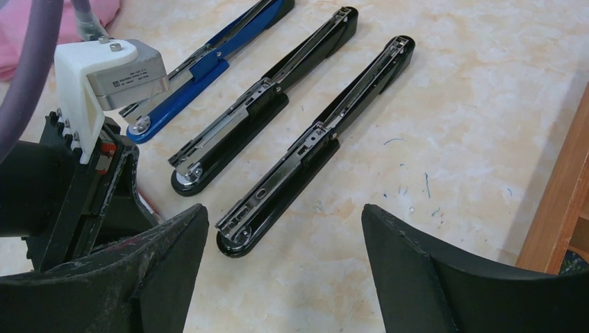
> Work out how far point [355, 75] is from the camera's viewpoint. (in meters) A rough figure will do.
Approximately 0.34 m.
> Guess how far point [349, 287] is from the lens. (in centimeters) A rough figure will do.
Approximately 24 cm.
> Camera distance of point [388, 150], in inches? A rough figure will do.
Approximately 12 in.
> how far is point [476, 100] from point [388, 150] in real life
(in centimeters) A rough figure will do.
Approximately 11 cm.
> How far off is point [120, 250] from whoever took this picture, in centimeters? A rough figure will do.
Approximately 9 cm.
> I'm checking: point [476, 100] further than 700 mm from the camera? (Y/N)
N.
